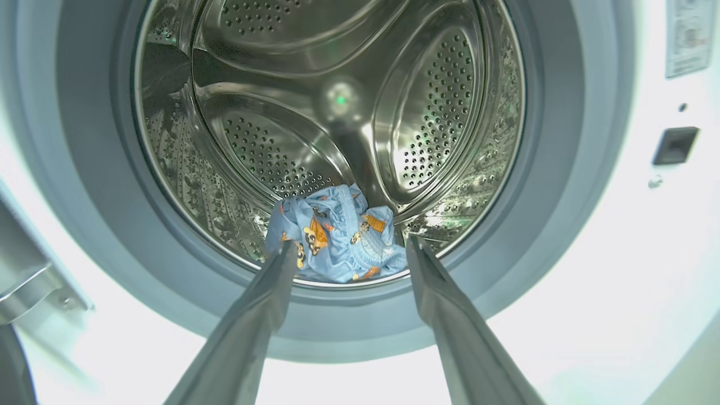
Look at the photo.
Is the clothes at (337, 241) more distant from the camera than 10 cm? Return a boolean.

true

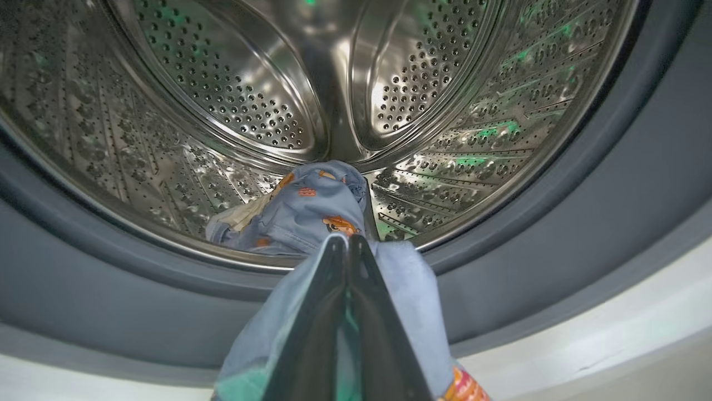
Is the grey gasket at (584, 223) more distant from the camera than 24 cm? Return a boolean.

false

